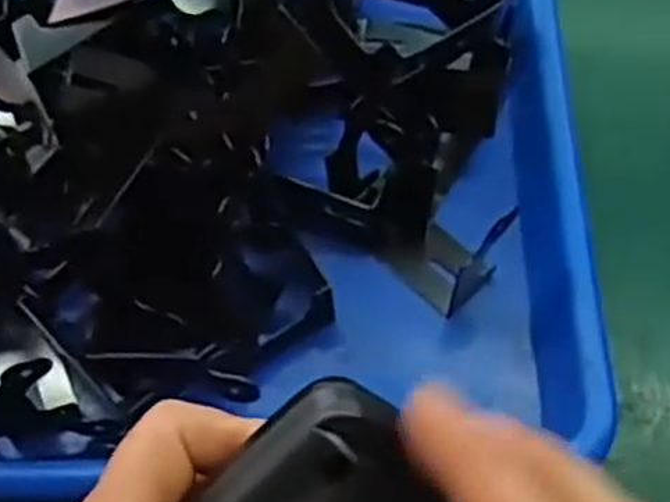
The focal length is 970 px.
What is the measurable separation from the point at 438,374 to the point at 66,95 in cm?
16.1

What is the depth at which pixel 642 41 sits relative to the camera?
45.0 centimetres

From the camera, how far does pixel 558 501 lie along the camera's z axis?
0.725 feet

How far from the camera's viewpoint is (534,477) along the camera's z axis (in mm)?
223

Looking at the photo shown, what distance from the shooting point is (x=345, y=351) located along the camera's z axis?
0.351 meters

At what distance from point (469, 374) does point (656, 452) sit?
0.223 ft

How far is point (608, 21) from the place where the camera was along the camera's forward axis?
45.5 centimetres

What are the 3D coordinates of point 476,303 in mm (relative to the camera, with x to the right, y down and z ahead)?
(52, 20, 357)

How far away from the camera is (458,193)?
382 mm

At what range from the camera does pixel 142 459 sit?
247 millimetres

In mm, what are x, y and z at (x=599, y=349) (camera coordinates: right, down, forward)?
(87, 33, 319)

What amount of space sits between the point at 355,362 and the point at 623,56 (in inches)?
8.29

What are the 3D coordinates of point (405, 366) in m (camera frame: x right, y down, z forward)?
(0.025, 0.041, 0.348)

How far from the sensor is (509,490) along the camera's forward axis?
0.220 meters

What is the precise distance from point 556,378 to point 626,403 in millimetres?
29

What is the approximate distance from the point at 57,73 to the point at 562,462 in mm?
207

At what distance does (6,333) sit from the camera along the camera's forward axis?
355mm
